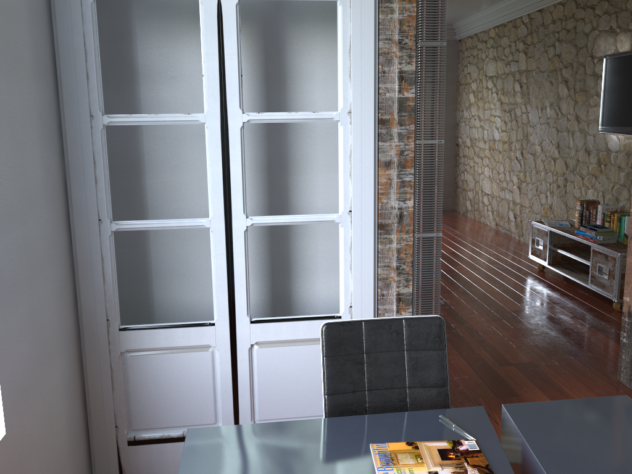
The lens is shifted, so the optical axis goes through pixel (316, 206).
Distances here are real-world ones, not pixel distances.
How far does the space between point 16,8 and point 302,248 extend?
1549 mm

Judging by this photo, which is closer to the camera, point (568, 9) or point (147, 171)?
point (147, 171)

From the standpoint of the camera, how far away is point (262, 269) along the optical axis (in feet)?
8.85

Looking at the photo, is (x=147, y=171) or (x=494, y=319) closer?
(x=147, y=171)

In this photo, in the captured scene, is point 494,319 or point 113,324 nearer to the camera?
point 113,324

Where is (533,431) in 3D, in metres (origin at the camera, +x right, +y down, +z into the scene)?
(0.65, 0.67, 1.63)

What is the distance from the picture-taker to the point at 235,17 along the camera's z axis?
2.16 metres

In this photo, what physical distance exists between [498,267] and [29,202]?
4.91 m

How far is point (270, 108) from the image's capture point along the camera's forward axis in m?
2.58

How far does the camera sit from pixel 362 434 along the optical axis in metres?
1.63

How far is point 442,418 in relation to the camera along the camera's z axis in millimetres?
1695

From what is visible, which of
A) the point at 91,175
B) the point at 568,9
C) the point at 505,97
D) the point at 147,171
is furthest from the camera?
the point at 505,97

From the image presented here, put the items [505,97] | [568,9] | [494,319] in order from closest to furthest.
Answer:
[494,319] < [568,9] < [505,97]

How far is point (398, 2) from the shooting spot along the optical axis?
2.21m

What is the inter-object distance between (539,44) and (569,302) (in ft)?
10.6

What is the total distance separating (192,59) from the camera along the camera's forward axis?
8.21 feet

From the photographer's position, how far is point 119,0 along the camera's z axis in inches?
95.5

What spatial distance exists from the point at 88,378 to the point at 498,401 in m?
2.17

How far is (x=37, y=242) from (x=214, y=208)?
669 millimetres

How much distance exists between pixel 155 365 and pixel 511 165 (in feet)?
19.5

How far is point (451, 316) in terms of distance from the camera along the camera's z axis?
4.39 metres

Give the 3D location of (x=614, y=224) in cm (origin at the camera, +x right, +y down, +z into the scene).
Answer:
(257, 16, 471)

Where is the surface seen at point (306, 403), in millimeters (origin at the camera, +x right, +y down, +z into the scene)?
(-43, 888, 2466)
